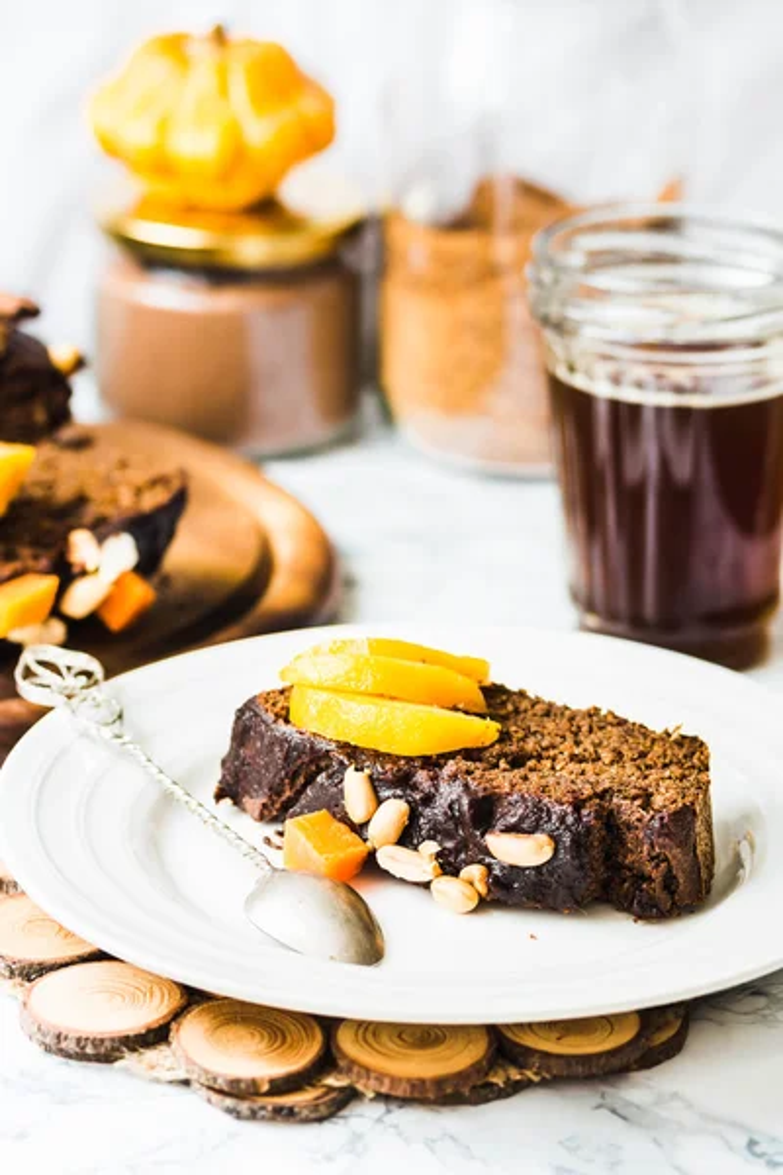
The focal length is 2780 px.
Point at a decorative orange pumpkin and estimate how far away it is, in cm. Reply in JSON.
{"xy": [212, 118], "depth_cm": 83.5}
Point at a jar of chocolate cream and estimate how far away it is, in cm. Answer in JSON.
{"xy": [231, 324], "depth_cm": 86.1}
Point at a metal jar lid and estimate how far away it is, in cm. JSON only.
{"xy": [226, 235], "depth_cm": 85.3}
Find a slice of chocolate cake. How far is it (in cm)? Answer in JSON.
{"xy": [513, 788], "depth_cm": 62.3}
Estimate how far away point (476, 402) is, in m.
0.853
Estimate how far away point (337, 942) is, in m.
0.605
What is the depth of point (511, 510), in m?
0.849
